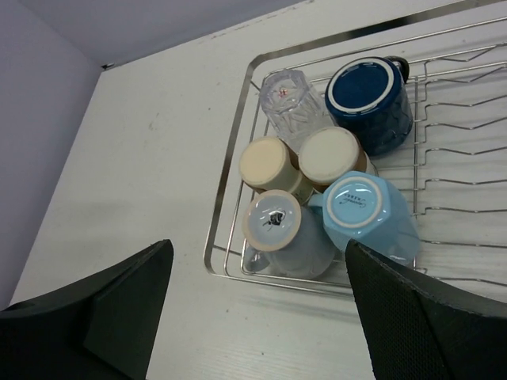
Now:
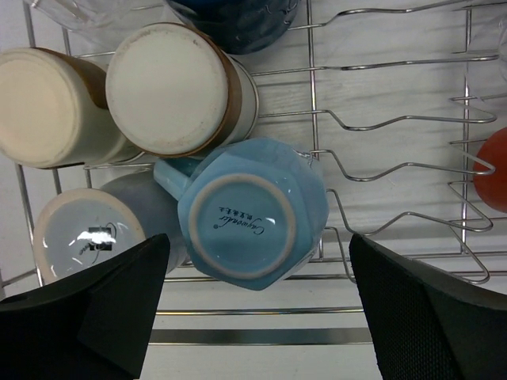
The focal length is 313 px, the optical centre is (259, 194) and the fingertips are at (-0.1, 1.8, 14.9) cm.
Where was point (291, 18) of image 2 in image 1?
[403, 138]
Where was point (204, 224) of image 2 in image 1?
[335, 201]
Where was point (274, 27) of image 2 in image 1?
[391, 140]
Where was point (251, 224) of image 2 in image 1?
[359, 202]
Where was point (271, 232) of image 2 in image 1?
[369, 206]
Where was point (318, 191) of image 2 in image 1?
[401, 199]
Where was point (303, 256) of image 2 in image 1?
[384, 221]
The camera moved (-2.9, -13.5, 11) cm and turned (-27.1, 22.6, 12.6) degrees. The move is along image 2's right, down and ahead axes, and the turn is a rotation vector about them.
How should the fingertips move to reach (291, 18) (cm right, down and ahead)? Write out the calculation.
Match in image 1: (403, 138)
Lens distortion: small
Without the rotation = (403, 138) rotated by (27.1, -22.6, -12.6) degrees = (251, -52)
Disparity in y = -52 - 18 = -70 px
Pixels from centre = -52 - 194 = -246 px
Depth = (focal length * move down - pixels from centre * move ahead) / disparity = (313 * (-13.5) - (-246) * 11) / (-70) = (-4225.5 - (-2706)) / (-70) = -1519.5 / (-70) = 21.7 cm
Right of the camera ~ 2.3 cm
Down from the camera ~ -12.4 cm
Offset = (right, down, depth) - fingertips = (2.3, -12.4, 21.7) - (-0.1, 1.8, 14.9) = (2.4, -14.2, 6.8) cm
Would closing now pinch that exact spot? no
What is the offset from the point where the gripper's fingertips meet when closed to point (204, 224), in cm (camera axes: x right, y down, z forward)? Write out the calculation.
Match in image 1: (335, 201)
Lens distortion: small
Without the rotation = (335, 201) rotated by (27.1, -22.6, -12.6) degrees = (191, 38)
Disparity in y = 38 - 224 = -186 px
Pixels from centre = 38 - 194 = -156 px
Depth = (focal length * move down - pixels from centre * move ahead) / disparity = (313 * (-13.5) - (-156) * 11) / (-186) = (-4225.5 - (-1716)) / (-186) = -2509.5 / (-186) = 13.5 cm
Right of the camera = (x - centre x) * depth / focal length = (204 - 259) * 13.5 / 313 = -2.4 cm
Down from the camera = (y - centre y) * depth / focal length = (224 - 194) * 13.5 / 313 = 1.3 cm
Offset = (right, down, depth) - fingertips = (-2.4, 1.3, 13.5) - (-0.1, 1.8, 14.9) = (-2.3, -0.5, -1.4) cm
Would closing now pinch that exact spot? maybe
